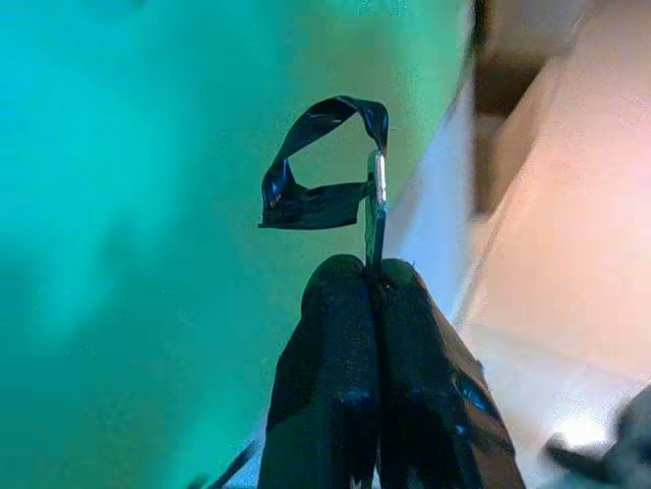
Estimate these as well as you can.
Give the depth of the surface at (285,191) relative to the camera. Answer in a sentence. In this image, the depth of the surface at (285,191) is roughly 11.6 centimeters.
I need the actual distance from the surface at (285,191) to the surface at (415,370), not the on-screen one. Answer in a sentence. The distance of the surface at (285,191) from the surface at (415,370) is about 6.8 centimeters.
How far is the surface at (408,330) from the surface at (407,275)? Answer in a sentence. Measured point to point, the surface at (408,330) and the surface at (407,275) are 1.8 centimeters apart.
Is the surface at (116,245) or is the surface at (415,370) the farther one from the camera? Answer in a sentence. Looking at the surface at (116,245) and the surface at (415,370), the one further back is the surface at (116,245).
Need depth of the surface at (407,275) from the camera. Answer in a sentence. The distance between the lens and the surface at (407,275) is 8.4 centimeters.
